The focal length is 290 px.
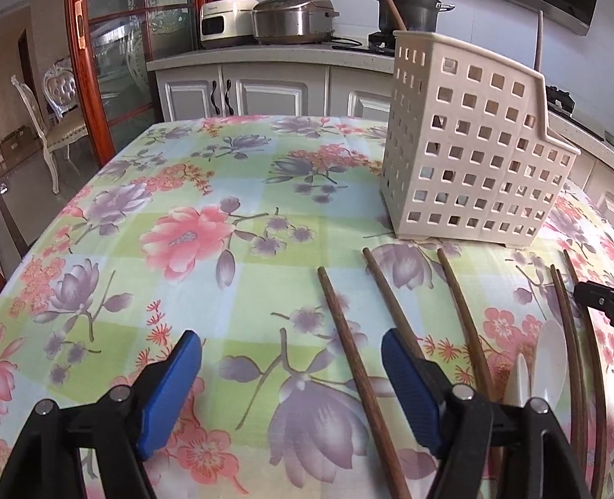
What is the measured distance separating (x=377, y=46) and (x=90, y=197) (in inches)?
34.58

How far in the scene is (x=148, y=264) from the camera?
0.627 ft

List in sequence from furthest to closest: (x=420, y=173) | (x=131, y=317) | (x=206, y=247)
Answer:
1. (x=206, y=247)
2. (x=420, y=173)
3. (x=131, y=317)

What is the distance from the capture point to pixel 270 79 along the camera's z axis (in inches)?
29.91

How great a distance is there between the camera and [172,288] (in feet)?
0.577

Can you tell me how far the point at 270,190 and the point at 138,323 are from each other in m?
0.164

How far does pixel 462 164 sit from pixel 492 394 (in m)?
0.142

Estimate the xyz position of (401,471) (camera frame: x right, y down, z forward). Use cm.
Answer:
(4.5, 10.0, 9.9)

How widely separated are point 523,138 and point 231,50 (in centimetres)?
89.8

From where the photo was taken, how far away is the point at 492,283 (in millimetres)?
187

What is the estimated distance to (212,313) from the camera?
164 millimetres

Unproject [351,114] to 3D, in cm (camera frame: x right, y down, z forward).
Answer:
(12.5, -36.6, 72.9)

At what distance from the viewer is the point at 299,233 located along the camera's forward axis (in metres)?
0.219

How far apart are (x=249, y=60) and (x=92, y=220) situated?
2.395 feet

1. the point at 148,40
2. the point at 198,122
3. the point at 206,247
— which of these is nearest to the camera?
the point at 206,247

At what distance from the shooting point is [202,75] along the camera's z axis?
2.779 feet

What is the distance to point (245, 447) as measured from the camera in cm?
10.9

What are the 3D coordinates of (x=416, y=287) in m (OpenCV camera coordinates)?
(0.073, 0.025, 0.183)

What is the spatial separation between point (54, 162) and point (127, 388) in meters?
2.617

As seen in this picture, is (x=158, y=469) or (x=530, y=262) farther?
(x=530, y=262)

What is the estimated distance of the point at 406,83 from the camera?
17.0 centimetres

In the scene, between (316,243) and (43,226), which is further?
(43,226)
